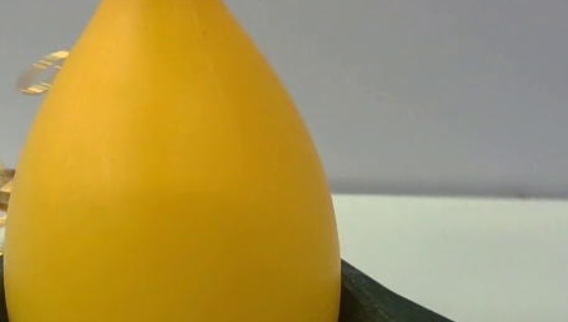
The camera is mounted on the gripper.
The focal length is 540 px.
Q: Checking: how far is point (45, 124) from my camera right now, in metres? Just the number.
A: 0.088
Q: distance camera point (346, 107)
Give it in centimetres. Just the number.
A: 58.3
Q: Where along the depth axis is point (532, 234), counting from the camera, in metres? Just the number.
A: 0.590
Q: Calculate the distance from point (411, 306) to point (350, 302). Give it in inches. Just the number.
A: 0.5
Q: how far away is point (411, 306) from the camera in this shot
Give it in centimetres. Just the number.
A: 10.6
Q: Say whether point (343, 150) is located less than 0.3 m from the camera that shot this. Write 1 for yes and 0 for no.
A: 0
